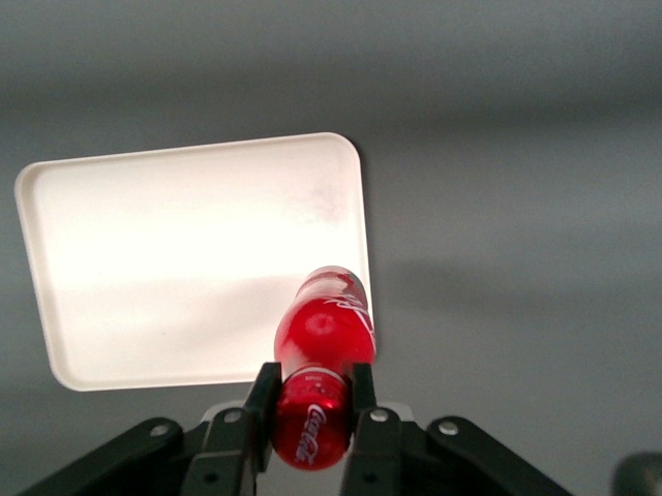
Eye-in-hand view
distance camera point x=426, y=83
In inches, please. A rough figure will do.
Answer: about 16 inches
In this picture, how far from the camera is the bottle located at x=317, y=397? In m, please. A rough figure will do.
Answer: about 0.12 meters
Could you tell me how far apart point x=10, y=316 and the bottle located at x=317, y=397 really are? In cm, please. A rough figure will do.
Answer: about 51 centimeters
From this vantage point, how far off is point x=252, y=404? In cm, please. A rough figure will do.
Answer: about 12 centimeters
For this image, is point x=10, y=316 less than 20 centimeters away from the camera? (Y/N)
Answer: N
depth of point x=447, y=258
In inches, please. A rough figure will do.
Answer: about 17 inches
